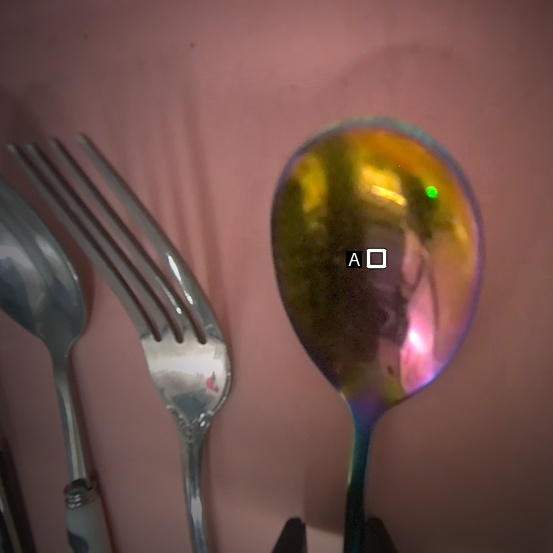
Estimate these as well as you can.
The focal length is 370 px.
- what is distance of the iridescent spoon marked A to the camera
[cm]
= 7.1
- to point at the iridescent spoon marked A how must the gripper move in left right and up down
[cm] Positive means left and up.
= [-0.8, 6.7]
